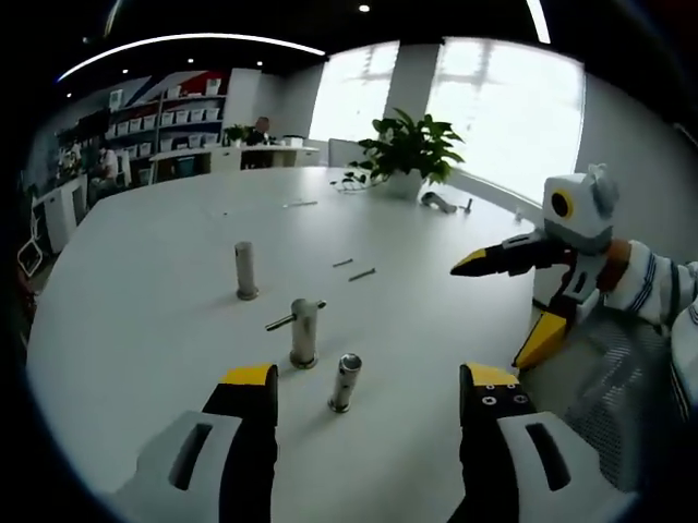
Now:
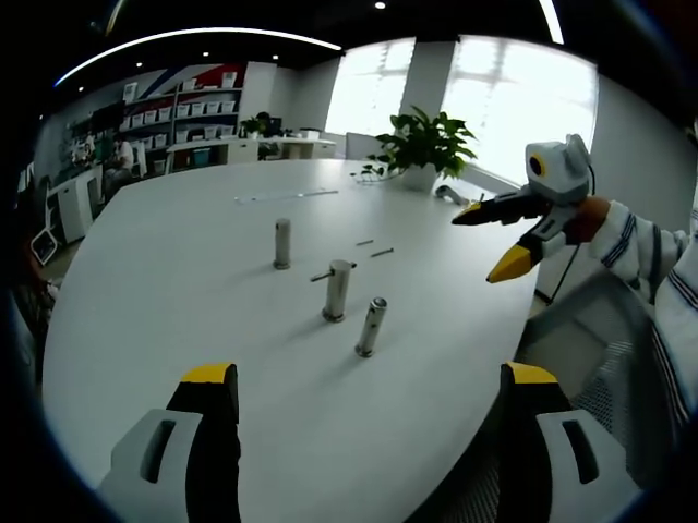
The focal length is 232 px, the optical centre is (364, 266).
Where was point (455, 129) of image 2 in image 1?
[441, 132]
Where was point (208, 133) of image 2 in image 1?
[193, 141]
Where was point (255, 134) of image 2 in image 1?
[238, 142]
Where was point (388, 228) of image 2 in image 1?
[370, 243]
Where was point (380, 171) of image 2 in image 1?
[362, 179]
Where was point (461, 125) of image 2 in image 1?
[448, 128]
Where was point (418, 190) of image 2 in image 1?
[402, 197]
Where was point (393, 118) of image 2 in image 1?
[376, 122]
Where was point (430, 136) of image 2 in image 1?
[414, 140]
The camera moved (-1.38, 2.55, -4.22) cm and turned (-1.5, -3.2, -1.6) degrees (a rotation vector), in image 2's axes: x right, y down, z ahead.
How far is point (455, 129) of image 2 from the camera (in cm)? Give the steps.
Match in image 1: (441, 132)
Lens distortion: too large to triangulate
Estimated depth ≈ 73.7 cm
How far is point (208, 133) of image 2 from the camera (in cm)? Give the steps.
Match in image 1: (193, 141)
Lens distortion: too large to triangulate
Estimated depth ≈ 333.8 cm
